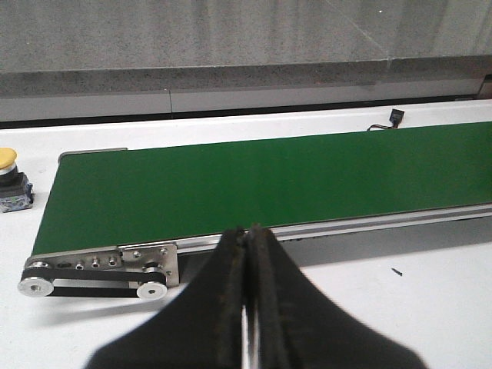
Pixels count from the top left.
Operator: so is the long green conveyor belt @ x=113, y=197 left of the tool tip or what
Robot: yes
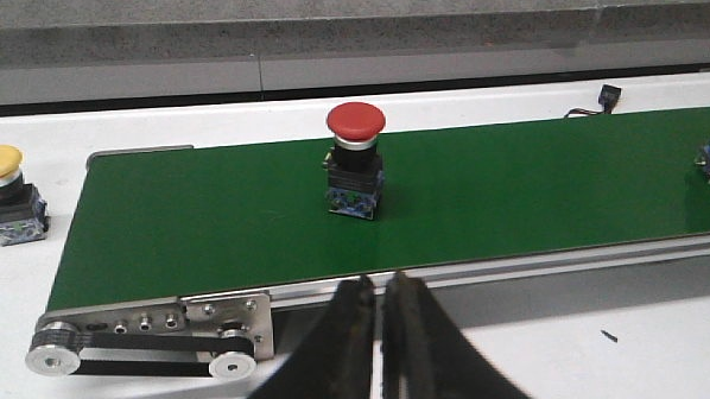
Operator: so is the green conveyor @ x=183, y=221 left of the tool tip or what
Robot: yes
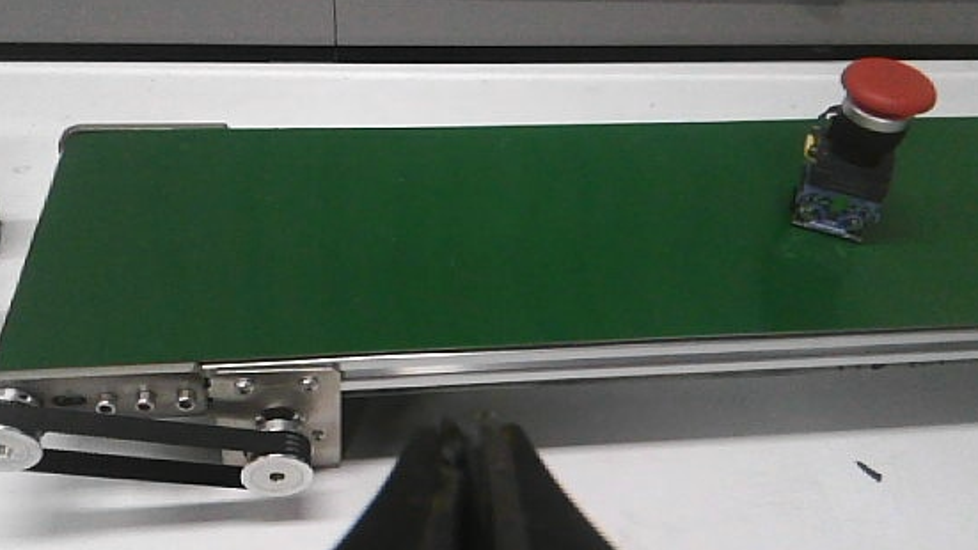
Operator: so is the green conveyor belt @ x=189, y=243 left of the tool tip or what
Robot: yes
